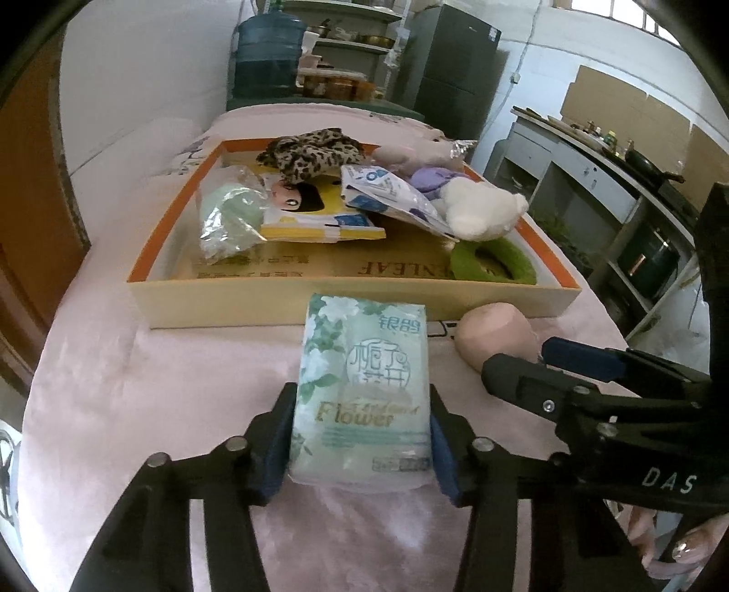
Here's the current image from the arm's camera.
Q1. The pale green tissue pack at (x=365, y=374) is how far from the camera? Answer in a sentence.
A1. It's about 9.9 centimetres away.

Q2. Next, the distance between the sponge at (x=495, y=335) and the spot at (x=350, y=384). Answer in a sentence.
A2. I get 7.5 centimetres.

Q3. How far away from the viewer does the sponge at (x=495, y=335) sit? Answer in a sentence.
A3. The sponge at (x=495, y=335) sits about 12.4 centimetres away.

